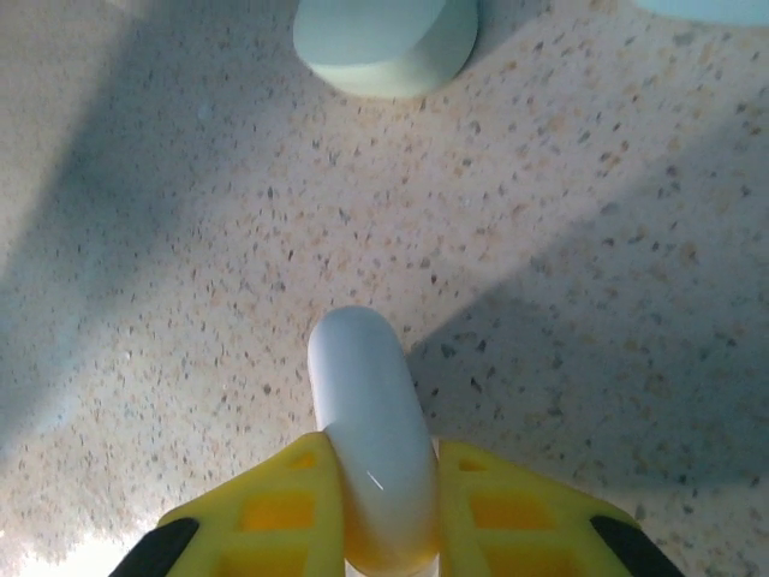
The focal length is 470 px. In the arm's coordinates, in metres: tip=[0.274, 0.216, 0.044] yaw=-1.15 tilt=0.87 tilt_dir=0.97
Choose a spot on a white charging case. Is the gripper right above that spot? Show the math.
White charging case: pixel (370, 410)
Where the gripper would land: (393, 468)
Error right in the picture ≈ 0.000 m
Error up in the picture ≈ 0.011 m
Picture right, in the arm's axes = (cos(yaw), sin(yaw)) = (cos(-1.15), sin(-1.15)) = (0.408, -0.913)
Picture up, in the arm's axes = (-sin(yaw), cos(yaw)) = (0.913, 0.408)
Move = error right · picture right + error up · picture up = 0.000 · (0.408, -0.913) + 0.011 · (0.913, 0.408) = (0.010, 0.004) m
New position = tip + move = (0.274, 0.216) + (0.010, 0.004) = (0.284, 0.220) m
Length of the move = √(0.010² + 0.004²) = 0.011 m
Lined up (within 0.02 m)? 0.011 < 0.02, so yes
